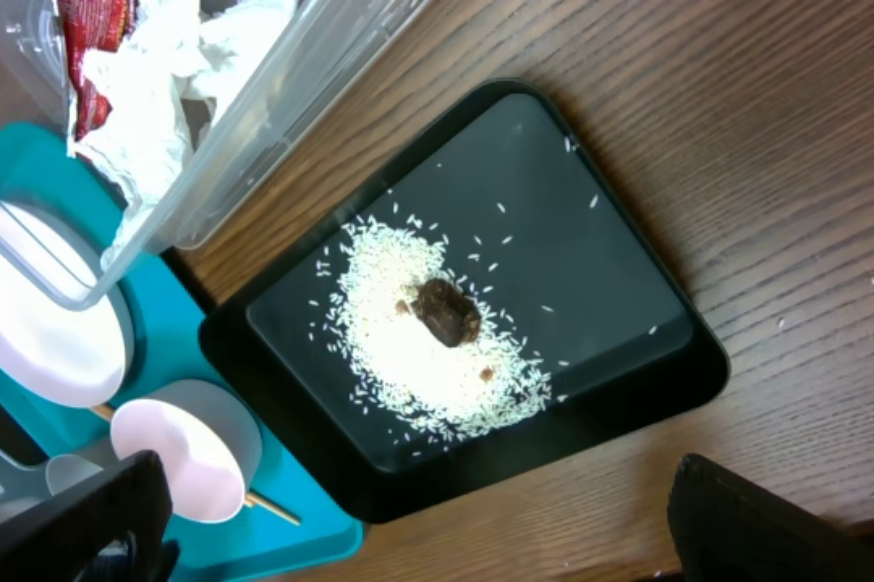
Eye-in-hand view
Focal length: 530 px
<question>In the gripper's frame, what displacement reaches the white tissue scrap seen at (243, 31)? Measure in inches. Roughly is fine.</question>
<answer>The fingertips will meet the white tissue scrap seen at (243, 31) after a gripper-frame move of 3 inches to the left, 3 inches up and 9 inches forward.</answer>
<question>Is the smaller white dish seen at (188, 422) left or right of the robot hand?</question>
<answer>Left, that's it.</answer>
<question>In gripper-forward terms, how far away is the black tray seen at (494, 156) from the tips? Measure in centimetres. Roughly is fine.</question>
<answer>21 centimetres or so.</answer>
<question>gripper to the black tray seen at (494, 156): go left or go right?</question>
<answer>Right, judging by the image.</answer>
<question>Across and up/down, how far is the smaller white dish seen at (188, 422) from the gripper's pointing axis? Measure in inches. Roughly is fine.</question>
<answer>You'd move 6 inches to the left and 7 inches down.</answer>
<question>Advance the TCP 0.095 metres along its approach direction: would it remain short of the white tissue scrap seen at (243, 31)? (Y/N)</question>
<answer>Y</answer>
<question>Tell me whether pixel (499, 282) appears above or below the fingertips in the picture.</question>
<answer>In the picture, pixel (499, 282) is above the fingertips.</answer>
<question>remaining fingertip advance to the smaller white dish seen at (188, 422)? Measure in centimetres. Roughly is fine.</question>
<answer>About 23 centimetres, forward only.</answer>
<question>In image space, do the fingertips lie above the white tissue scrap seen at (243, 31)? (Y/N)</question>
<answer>N.</answer>
